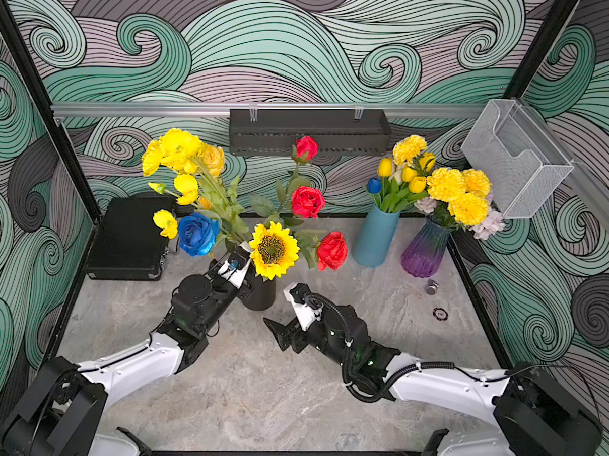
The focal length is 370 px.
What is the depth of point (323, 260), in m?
0.722
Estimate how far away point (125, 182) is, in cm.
118.2
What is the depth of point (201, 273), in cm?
109.3
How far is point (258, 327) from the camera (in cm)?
97.6
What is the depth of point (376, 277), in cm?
107.9
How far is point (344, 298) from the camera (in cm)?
103.4
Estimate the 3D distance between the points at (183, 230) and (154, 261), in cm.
48.3
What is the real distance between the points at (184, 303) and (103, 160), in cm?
70.7
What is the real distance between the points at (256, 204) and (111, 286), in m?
0.583
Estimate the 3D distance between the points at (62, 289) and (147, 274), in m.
0.270
